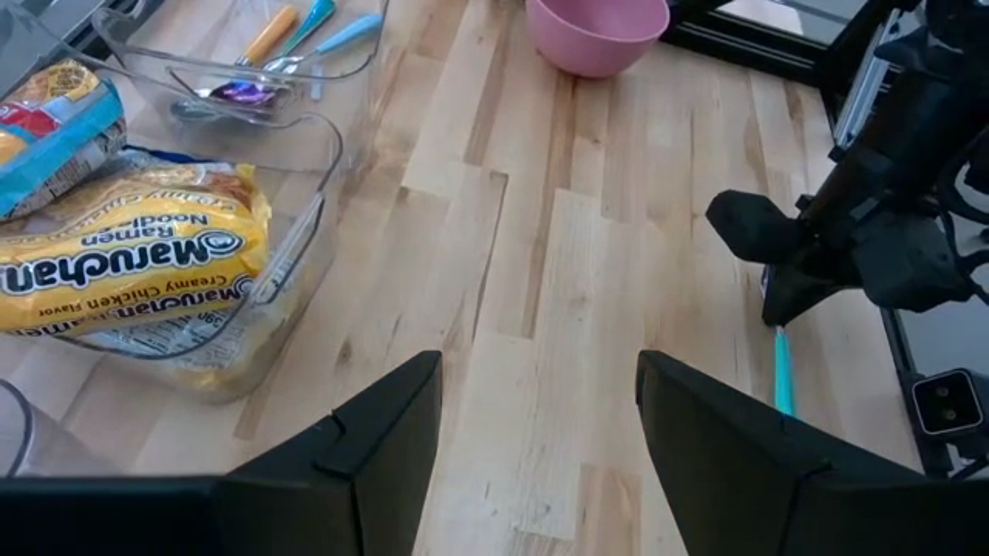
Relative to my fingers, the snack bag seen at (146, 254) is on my left.
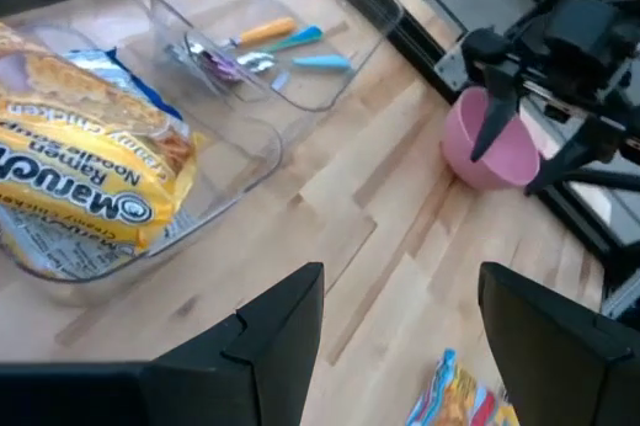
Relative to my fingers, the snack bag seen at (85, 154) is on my left.
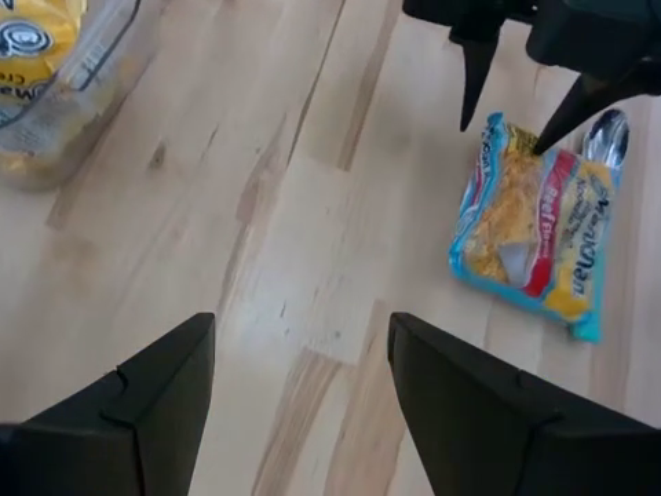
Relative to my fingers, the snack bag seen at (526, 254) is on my right.
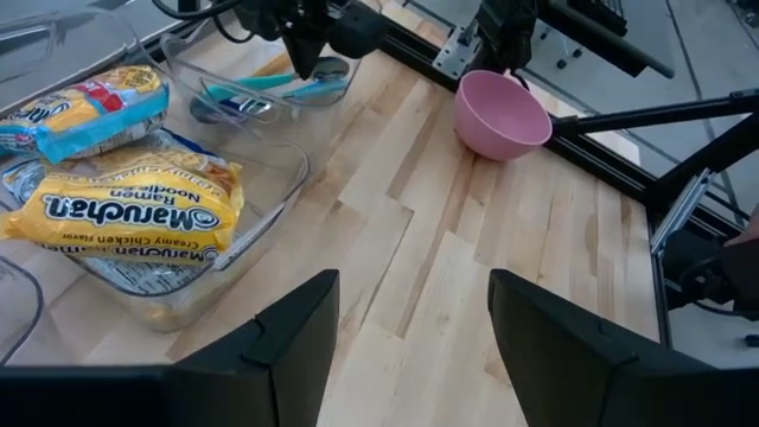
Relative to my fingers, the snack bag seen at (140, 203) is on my left.
